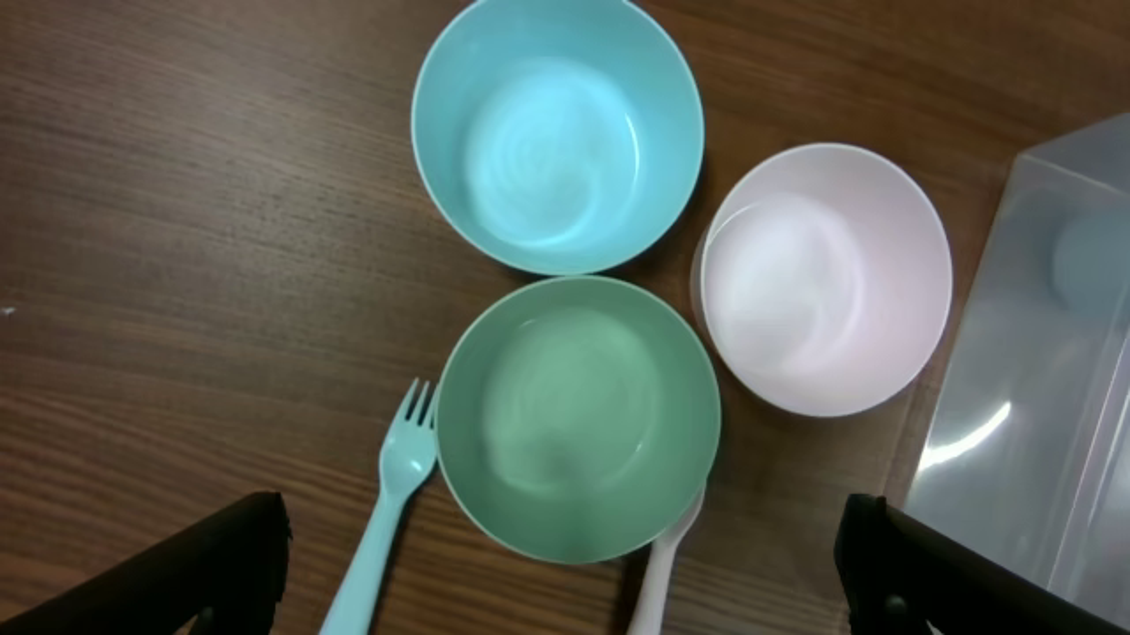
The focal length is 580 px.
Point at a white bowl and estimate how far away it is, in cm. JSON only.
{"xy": [821, 279], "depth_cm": 29.5}
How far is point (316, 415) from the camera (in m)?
0.265
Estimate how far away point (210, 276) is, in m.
0.258
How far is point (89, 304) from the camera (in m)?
0.252
